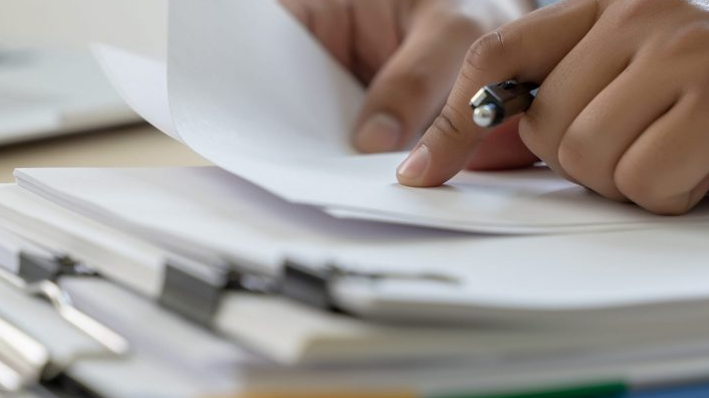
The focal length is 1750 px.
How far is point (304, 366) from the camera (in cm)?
47.4
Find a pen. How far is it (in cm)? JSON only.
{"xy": [501, 101], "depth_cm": 63.3}
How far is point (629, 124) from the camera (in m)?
0.61
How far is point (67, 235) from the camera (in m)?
0.56
